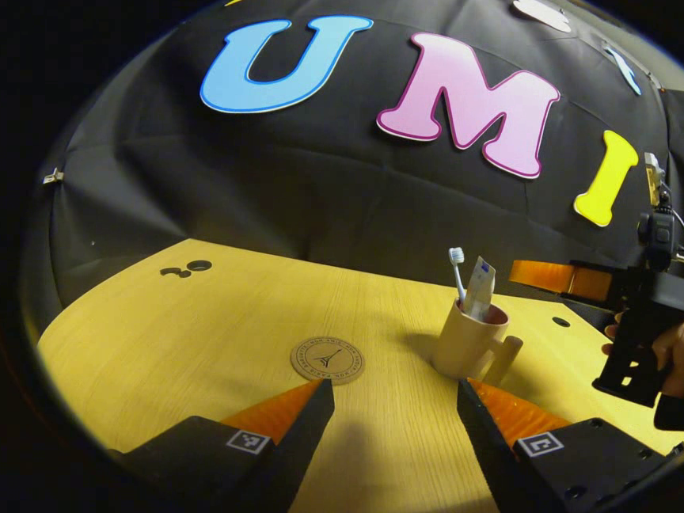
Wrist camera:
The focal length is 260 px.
the point at 378,191 distance from lens: 18.3 inches
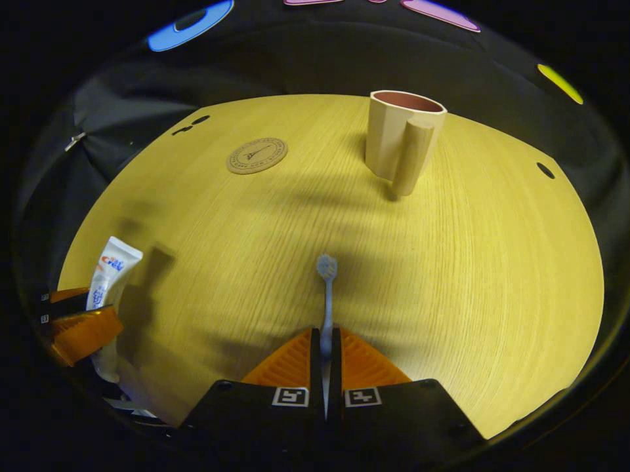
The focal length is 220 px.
the toothbrush at 327,294 distance from lens: 6.3 inches
